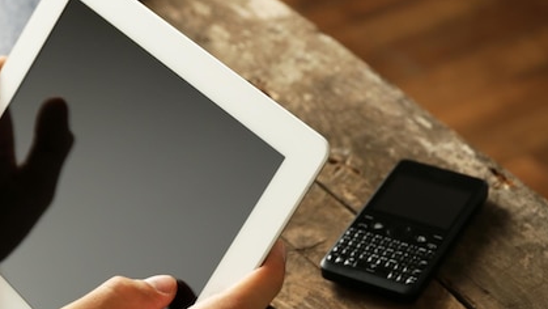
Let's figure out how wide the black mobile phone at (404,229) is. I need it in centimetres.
6.2 centimeters.
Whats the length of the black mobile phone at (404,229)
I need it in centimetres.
10.8 centimeters.
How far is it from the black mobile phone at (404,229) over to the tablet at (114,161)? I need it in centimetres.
20.5 centimeters.
